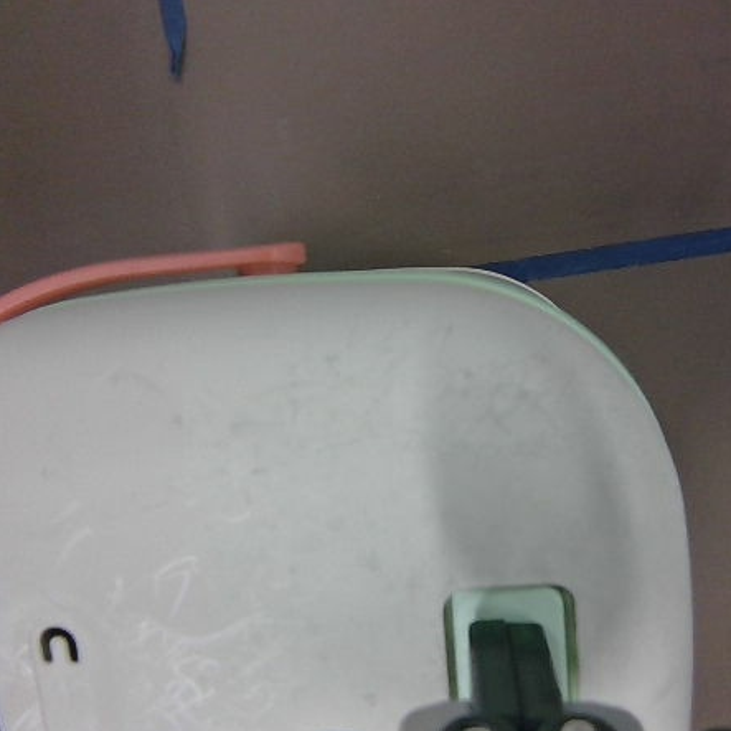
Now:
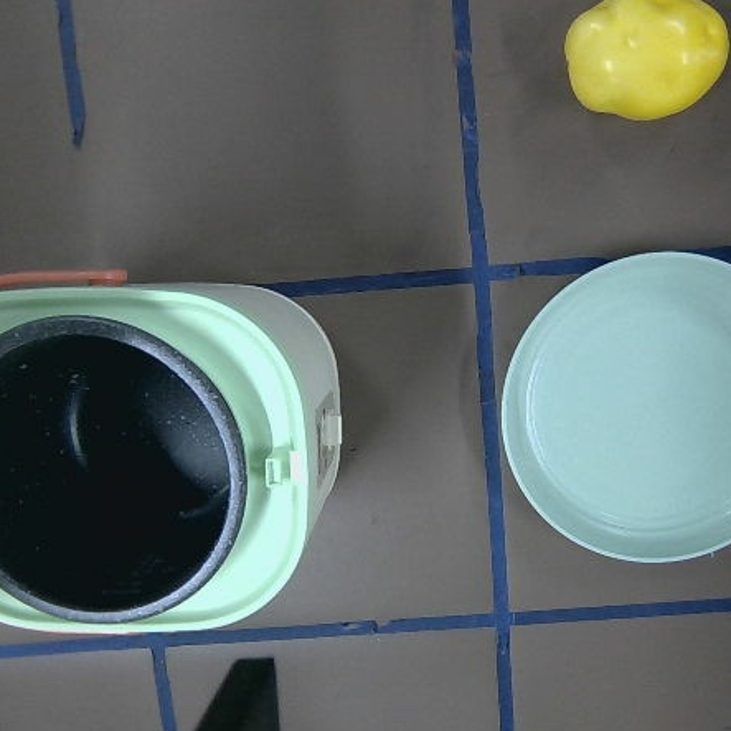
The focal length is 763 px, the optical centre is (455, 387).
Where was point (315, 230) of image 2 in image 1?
[545, 176]
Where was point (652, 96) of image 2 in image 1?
out of view
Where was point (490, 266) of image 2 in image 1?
out of view
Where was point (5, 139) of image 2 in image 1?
[72, 76]
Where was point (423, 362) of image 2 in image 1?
[718, 373]
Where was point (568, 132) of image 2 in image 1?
out of view
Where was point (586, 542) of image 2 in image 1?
out of view
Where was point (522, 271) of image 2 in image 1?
out of view
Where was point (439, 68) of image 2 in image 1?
out of view
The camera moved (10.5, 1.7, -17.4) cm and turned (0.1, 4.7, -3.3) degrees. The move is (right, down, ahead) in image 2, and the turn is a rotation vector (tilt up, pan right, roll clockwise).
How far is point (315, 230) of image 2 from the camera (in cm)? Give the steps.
Same point in image 1: (545, 176)
Lens distortion: small
With the camera's turn undone = (545, 176) rotated by (-0.1, -4.7, 3.3) degrees = (494, 183)
Shift in x = 494 - 315 = 179 px
Pixels from centre = 494 - 455 = 39 px
Depth = (focal length * move right - pixels from centre * move ahead) / shift = (763 * 10.5 - 39 * (-17.4)) / 179 = (8011.5 - (-678.6)) / 179 = 8690.1 / 179 = 48.5 cm
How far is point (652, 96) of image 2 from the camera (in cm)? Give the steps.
Same point in image 1: out of view, so can't triangulate
Depth by eye ≈ 43.2 cm
